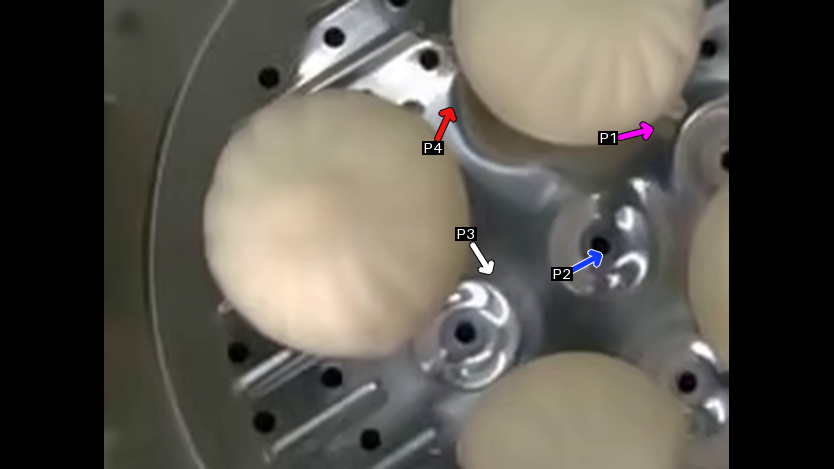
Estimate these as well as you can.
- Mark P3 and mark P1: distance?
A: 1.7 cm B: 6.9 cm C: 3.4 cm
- B
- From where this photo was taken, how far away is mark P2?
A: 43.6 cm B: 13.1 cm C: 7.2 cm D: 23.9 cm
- D
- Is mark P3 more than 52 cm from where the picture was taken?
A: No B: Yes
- A
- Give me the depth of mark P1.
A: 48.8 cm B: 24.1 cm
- B
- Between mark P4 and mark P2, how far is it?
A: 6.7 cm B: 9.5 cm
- A
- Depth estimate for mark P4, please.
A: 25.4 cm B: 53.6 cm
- A
